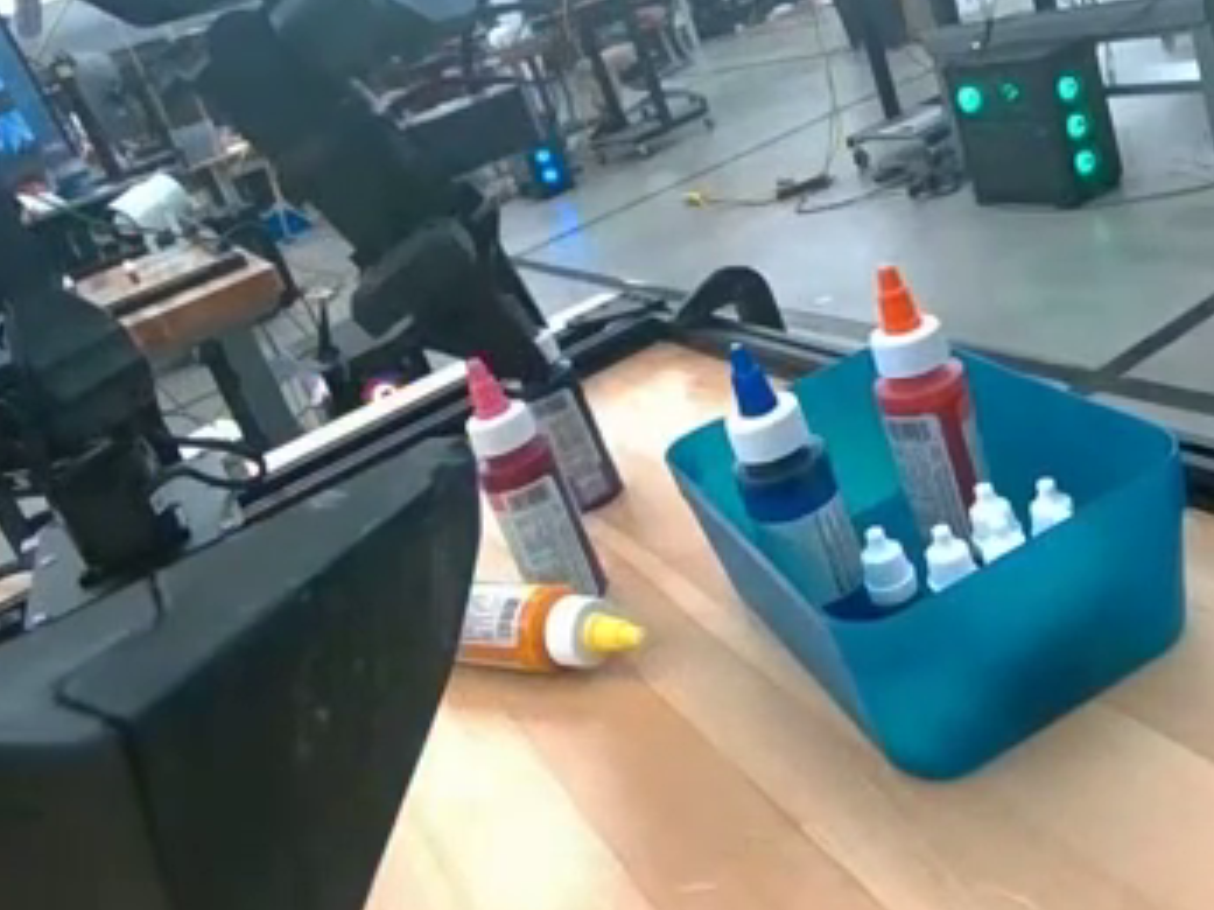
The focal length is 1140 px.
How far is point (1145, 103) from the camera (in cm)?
399.6
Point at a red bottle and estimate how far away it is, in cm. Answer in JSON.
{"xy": [925, 400], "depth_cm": 38.5}
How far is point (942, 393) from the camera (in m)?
0.39
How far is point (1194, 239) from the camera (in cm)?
272.4
